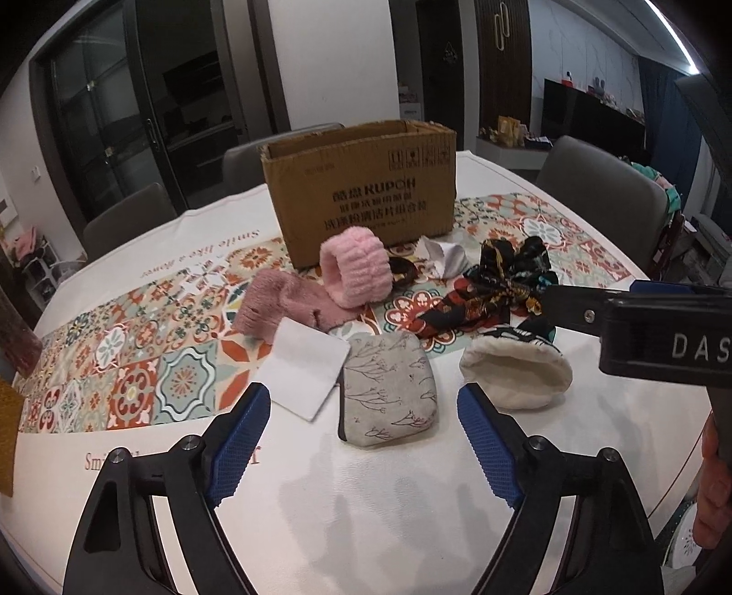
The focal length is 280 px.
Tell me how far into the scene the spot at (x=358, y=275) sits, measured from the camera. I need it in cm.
27.1 centimeters

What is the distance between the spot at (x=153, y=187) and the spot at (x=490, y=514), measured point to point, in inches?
38.0 inches

